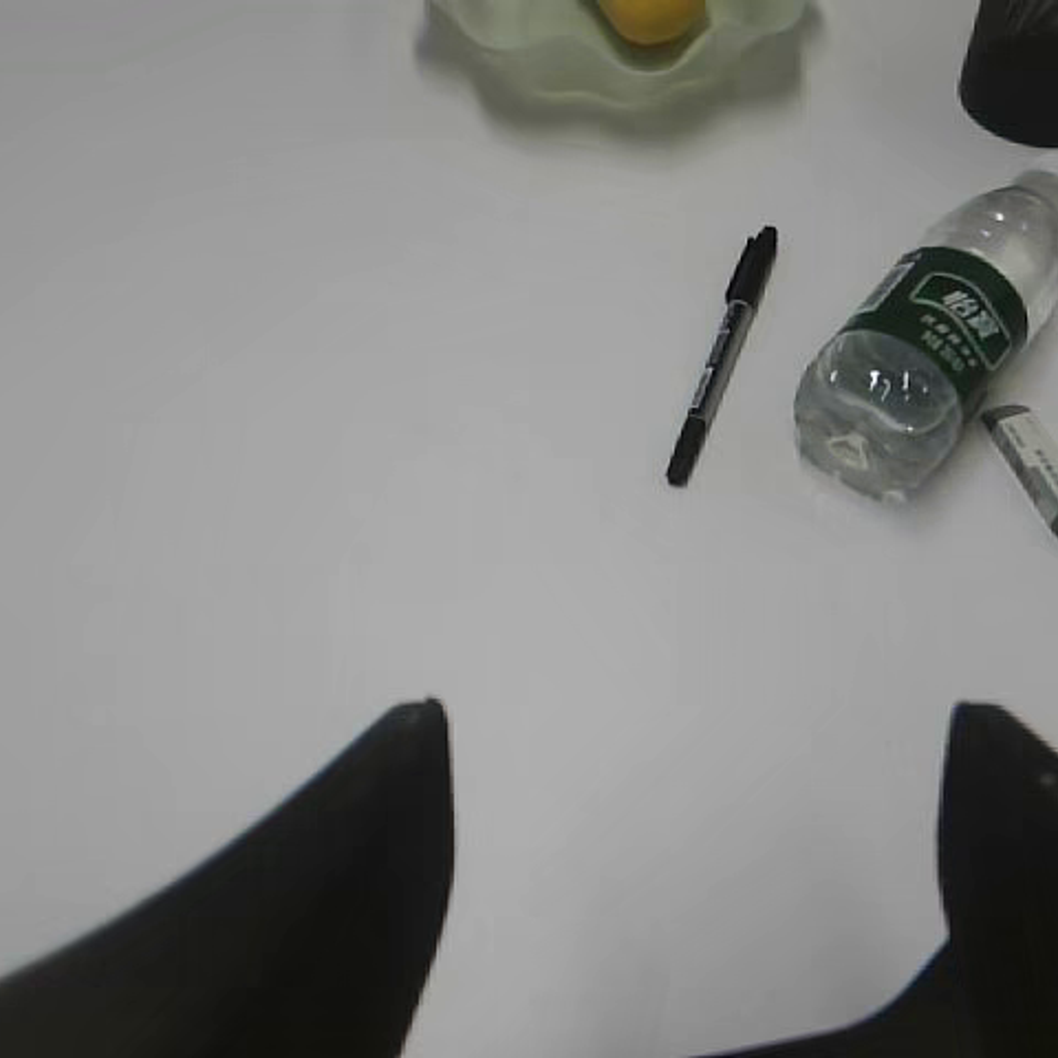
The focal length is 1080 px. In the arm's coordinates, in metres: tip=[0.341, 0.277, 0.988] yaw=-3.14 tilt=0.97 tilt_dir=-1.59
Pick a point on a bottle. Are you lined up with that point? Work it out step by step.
Bottle: pixel (887, 395)
Going straight down, the gripper lands at: (651, 1054)
Error right in the image ≈ 0.077 m
Error up in the image ≈ 0.200 m
Image right, in the arm's axes = (cos(yaw), sin(yaw)) = (cos(-3.14), sin(-3.14)) = (-1.000, -0.002)
Image up, in the arm's axes = (-sin(yaw), cos(yaw)) = (0.002, -1.000)
Move = error right * image right + error up * image up = 0.077 * (-1.000, -0.002) + 0.200 * (0.002, -1.000) = (-0.077, -0.200) m
New position = tip + move = (0.341, 0.277) + (-0.077, -0.200) = (0.264, 0.077) m
Distance to move = sqrt((-0.077)^2 + (-0.200)^2) = 0.214 m
Lined up (within 0.02 m)? 0.214 >= 0.02, so no
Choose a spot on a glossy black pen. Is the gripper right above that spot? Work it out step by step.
Glossy black pen: pixel (750, 276)
Going straight down, the gripper lands at: (651, 1054)
Error right in the image ≈ 0.035 m
Error up in the image ≈ 0.293 m
Image right, in the arm's axes = (cos(yaw), sin(yaw)) = (cos(-3.14), sin(-3.14)) = (-1.000, -0.002)
Image up, in the arm's axes = (-sin(yaw), cos(yaw)) = (0.002, -1.000)
Move = error right * image right + error up * image up = 0.035 * (-1.000, -0.002) + 0.293 * (0.002, -1.000) = (-0.034, -0.293) m
New position = tip + move = (0.341, 0.277) + (-0.034, -0.293) = (0.307, -0.016) m
Distance to move = sqrt((-0.034)^2 + (-0.293)^2) = 0.295 m
Lined up (within 0.02 m)? 0.295 >= 0.02, so no
